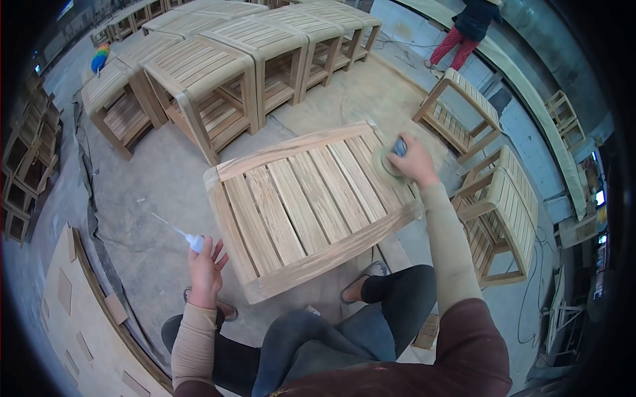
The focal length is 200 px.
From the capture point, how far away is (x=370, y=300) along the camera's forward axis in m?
0.58

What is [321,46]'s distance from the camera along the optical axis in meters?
1.23

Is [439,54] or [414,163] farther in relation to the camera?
[439,54]

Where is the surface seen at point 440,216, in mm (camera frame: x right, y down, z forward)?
(231, 30, 313)

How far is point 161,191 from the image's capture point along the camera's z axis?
0.80 meters

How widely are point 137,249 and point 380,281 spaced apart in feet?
3.42

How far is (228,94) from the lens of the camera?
2.874 ft

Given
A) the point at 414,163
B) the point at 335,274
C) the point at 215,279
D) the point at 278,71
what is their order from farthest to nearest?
the point at 278,71, the point at 335,274, the point at 414,163, the point at 215,279

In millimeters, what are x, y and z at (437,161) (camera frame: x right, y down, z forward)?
(844, -264, 1160)

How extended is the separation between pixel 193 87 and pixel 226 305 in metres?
0.79

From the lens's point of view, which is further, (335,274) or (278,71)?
(278,71)

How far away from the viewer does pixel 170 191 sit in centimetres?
81.5

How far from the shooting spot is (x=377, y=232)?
1.410 ft

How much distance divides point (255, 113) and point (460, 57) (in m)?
2.30

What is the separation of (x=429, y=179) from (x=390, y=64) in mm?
1774

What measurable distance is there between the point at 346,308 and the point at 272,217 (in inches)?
22.83

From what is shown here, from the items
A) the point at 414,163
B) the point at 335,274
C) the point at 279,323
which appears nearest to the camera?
the point at 414,163

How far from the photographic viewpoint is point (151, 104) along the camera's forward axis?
750 millimetres

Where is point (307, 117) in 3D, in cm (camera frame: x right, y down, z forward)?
(-2.2, -47.1, 109.1)

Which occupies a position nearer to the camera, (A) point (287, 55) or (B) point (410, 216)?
(B) point (410, 216)

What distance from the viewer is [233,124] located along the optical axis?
2.729ft

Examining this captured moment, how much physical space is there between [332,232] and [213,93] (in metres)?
0.93

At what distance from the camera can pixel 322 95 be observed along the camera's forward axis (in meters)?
1.17
